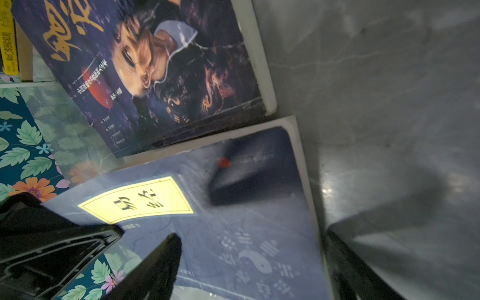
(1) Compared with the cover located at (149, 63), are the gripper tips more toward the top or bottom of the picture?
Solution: bottom
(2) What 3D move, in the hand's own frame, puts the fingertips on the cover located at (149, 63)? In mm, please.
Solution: 60mm to the left; 83mm up; 50mm forward
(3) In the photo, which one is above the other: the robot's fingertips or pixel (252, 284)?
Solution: the robot's fingertips
